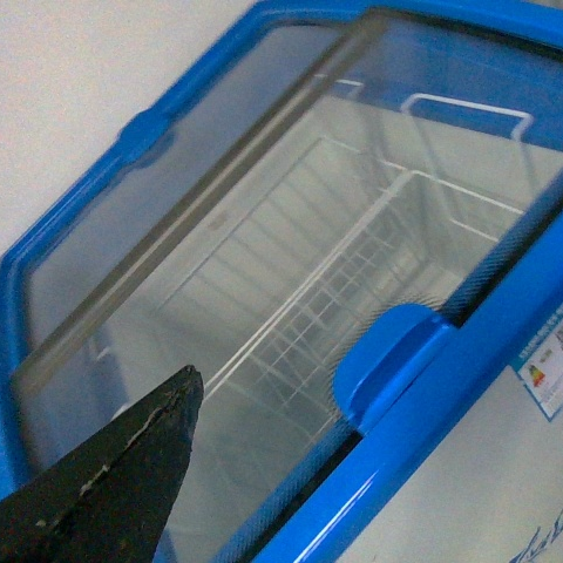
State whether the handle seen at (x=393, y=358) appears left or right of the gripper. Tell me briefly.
The handle seen at (x=393, y=358) lies to the gripper's right.
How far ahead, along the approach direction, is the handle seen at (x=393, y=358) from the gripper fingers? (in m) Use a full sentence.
The forward distance from the fingertips along the gripper's axis to the handle seen at (x=393, y=358) is 0.100 metres.
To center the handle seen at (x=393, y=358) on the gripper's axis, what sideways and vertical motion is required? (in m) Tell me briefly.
You'd move 0.014 metres to the right and 0.072 metres down.
